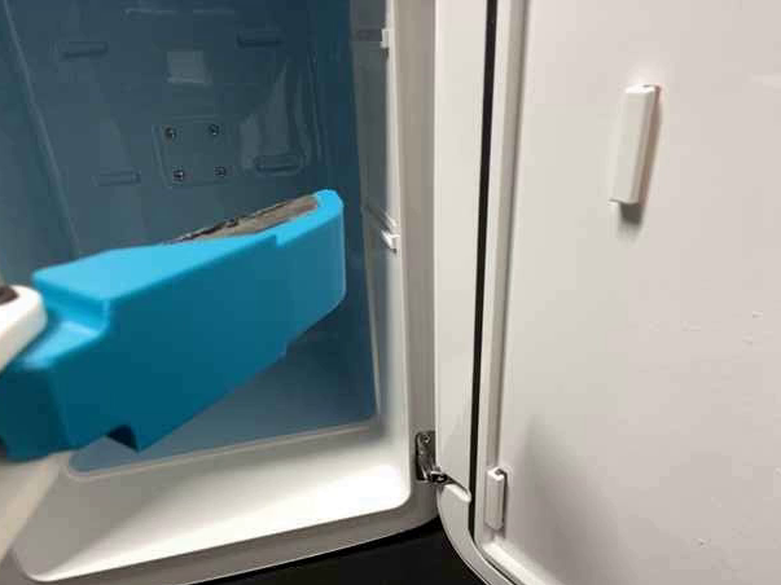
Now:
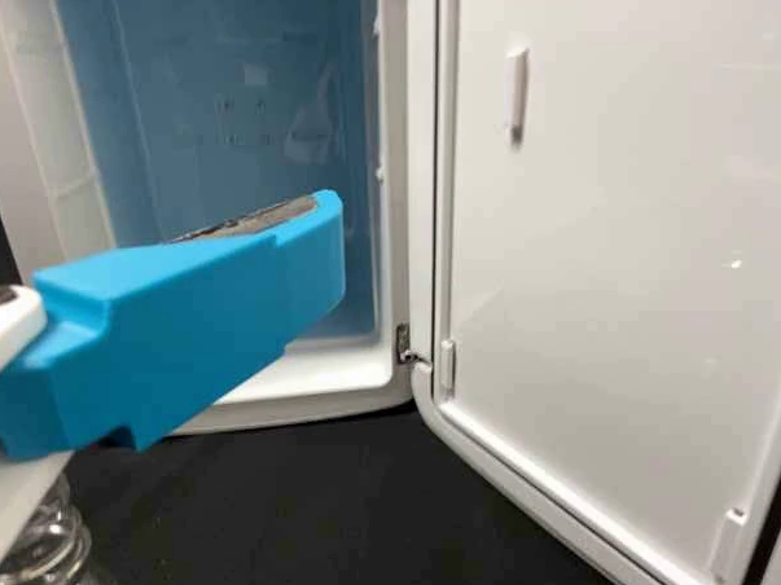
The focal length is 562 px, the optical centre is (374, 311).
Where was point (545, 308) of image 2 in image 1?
[676, 465]
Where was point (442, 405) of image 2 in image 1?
[487, 546]
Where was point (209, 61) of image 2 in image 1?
[140, 76]
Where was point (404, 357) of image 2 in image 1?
[428, 475]
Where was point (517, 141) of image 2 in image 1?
[632, 221]
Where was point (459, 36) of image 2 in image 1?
[525, 54]
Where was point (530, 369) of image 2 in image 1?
[641, 538]
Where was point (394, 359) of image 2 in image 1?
[412, 472]
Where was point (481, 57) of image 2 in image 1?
[566, 88]
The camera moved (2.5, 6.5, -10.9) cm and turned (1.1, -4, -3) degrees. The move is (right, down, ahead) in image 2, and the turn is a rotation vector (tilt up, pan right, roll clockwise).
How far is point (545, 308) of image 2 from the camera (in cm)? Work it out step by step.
Match in image 1: (676, 465)
Lens distortion: small
With the camera's turn undone = (676, 465) rotated by (-1.1, 4, 3) degrees = (721, 501)
Disparity in y = 501 − 308 = 193 px
Pixels from centre = 501 − 311 = 190 px
Depth = (focal length × move down − pixels from centre × move ahead) / disparity = (562 × 6.5 − 190 × (-10.9)) / 193 = (3653 − (-2071)) / 193 = 5724 / 193 = 29.7 cm
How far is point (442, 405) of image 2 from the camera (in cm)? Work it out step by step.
Match in image 1: (487, 546)
Lens distortion: small
With the camera's turn undone = (487, 546) rotated by (-1.1, 4, 3) degrees = (516, 569)
Disparity in y = 569 − 405 = 164 px
Pixels from centre = 569 − 311 = 258 px
Depth = (focal length × move down − pixels from centre × move ahead) / disparity = (562 × 6.5 − 258 × (-10.9)) / 164 = (3653 − (-2812.2)) / 164 = 6465.2 / 164 = 39.4 cm
